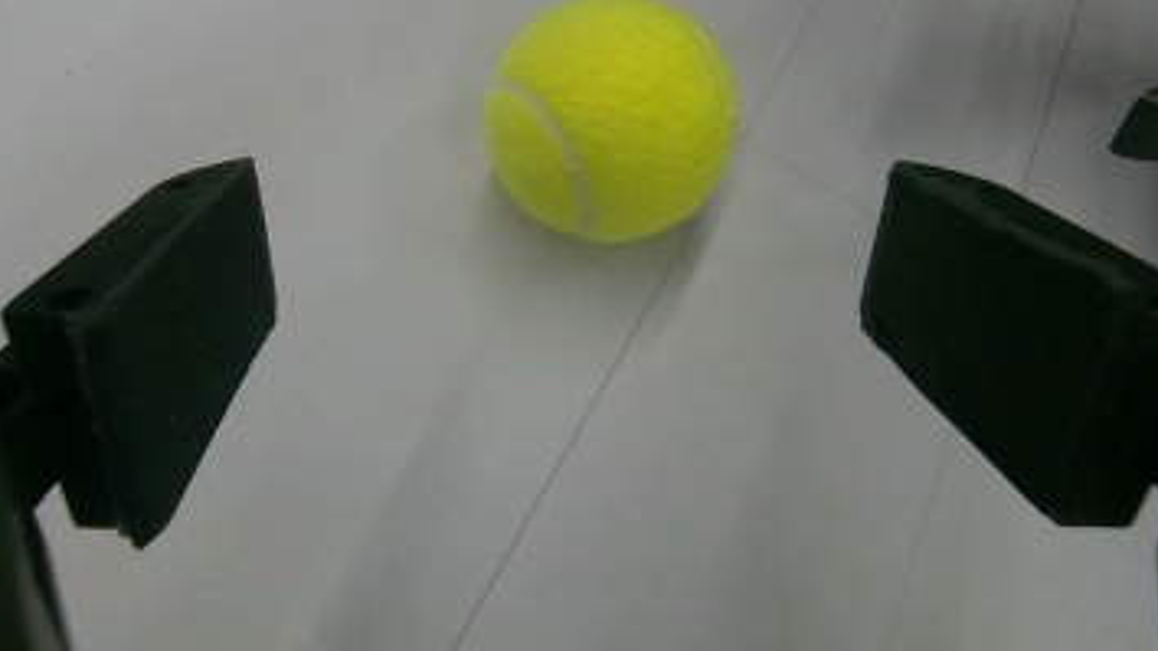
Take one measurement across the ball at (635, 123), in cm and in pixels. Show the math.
Physical size ≈ 6.1 cm
Endpoints: (498, 78), (728, 155)
Size in pixels = √((728 − 498)² + (155 − 78)²) = 243 px
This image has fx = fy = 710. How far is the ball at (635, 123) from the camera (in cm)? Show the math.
Distance from the camera = focal length × physical size ÷ size in pixels = 710 × 6.1 ÷ 243 = 17.8 cm
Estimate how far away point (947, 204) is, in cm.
8.1
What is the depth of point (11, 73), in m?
0.212
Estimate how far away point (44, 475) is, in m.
0.066
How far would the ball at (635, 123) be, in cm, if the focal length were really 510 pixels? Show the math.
Distance from the camera = focal length × physical size ÷ size in pixels = 510 × 6.1 ÷ 243 = 12.8 cm
